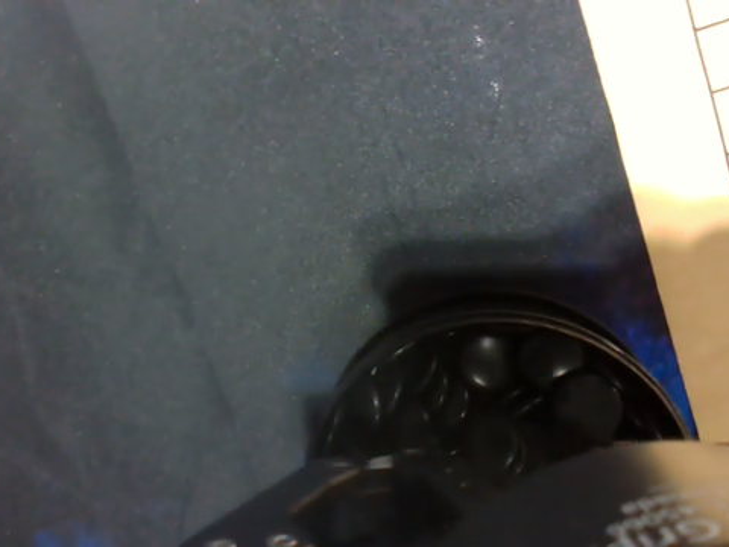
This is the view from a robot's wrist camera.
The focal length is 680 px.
> I'm wondering how far the surface at (685, 218) is from the surface at (586, 134). Measure in centimeters. A rough figure will do.
Approximately 5 cm.
> I'm wondering how far the surface at (178, 412) is from the surface at (672, 207). Measure in centimeters. A rough figure will do.
Approximately 21 cm.
> I'm wondering how far the surface at (473, 263) is from the surface at (220, 486). Measure in centimeters. A rough figure will do.
Approximately 14 cm.
> Depth estimate for the surface at (586, 134), please. Measure in centimeters. A rough figure will do.
The surface at (586, 134) sits about 25 cm away.
